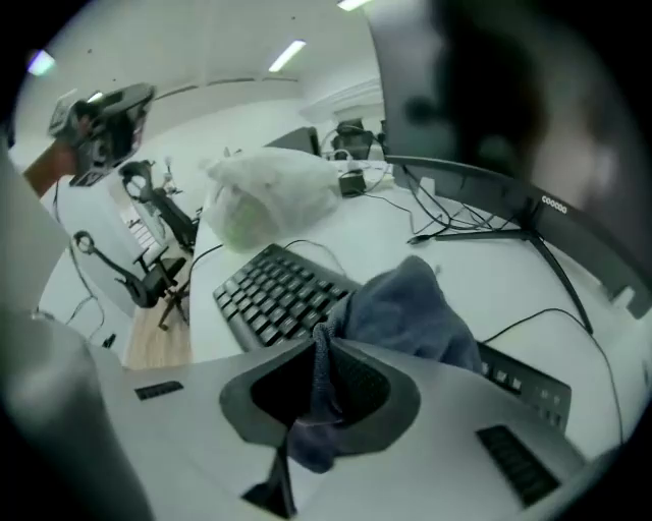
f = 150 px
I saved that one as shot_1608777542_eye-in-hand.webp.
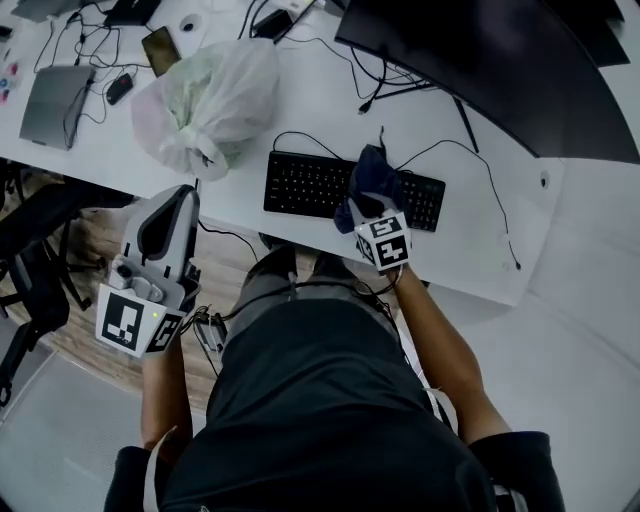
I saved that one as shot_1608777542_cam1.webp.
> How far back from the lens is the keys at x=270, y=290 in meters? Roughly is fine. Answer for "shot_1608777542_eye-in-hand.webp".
0.18
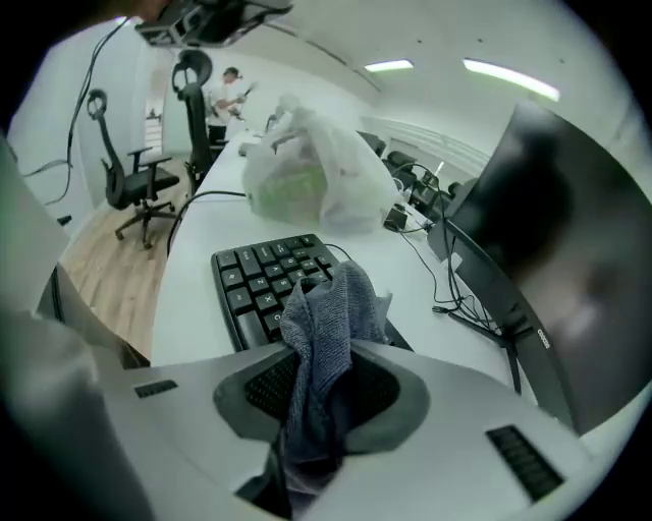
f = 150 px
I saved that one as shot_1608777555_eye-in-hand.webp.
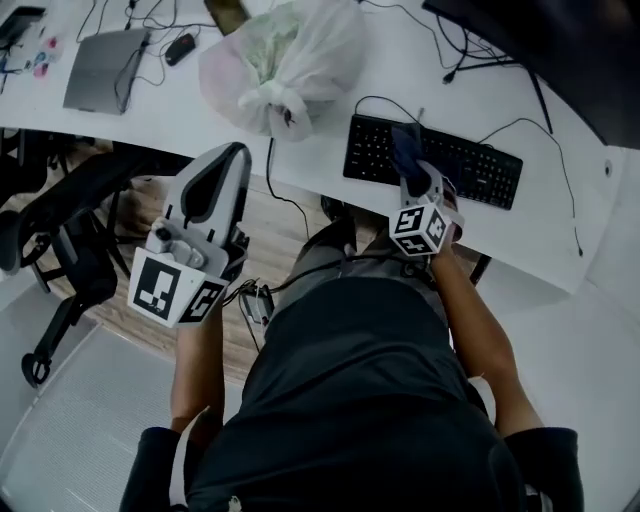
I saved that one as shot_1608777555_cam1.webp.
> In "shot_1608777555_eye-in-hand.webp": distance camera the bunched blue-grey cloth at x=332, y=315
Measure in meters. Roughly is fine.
0.10
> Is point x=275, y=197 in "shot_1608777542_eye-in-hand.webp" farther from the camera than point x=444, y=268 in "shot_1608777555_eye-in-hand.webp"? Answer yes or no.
no
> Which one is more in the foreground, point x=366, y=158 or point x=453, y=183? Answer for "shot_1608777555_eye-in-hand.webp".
point x=366, y=158
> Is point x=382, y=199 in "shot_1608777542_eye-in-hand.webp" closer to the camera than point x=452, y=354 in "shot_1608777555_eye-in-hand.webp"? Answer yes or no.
no
